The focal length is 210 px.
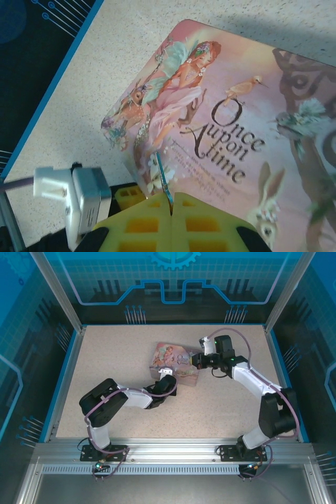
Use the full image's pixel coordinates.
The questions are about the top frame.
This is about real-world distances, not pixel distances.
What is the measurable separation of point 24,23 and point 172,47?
56.6cm

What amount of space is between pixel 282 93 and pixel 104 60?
445mm

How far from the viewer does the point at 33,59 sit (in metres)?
0.619

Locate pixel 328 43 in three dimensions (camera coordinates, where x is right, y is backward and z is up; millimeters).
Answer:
(182, -232, 96)

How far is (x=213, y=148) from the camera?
0.578 ft

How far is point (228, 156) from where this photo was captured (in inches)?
6.56

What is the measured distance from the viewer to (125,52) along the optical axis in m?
0.458

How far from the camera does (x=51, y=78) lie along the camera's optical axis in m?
0.671

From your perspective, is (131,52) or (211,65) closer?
(211,65)

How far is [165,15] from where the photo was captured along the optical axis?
42.1 cm

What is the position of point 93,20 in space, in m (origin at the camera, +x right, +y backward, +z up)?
(-0.230, -0.619, 0.328)

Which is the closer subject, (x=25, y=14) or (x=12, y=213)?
(x=12, y=213)

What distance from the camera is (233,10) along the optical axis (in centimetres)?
32.5

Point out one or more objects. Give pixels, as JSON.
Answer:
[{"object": "key", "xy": [162, 175]}]

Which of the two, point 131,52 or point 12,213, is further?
point 12,213

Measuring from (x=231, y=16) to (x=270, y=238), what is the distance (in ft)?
1.033

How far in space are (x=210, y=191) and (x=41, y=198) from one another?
44.6cm

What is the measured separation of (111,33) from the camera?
0.525m
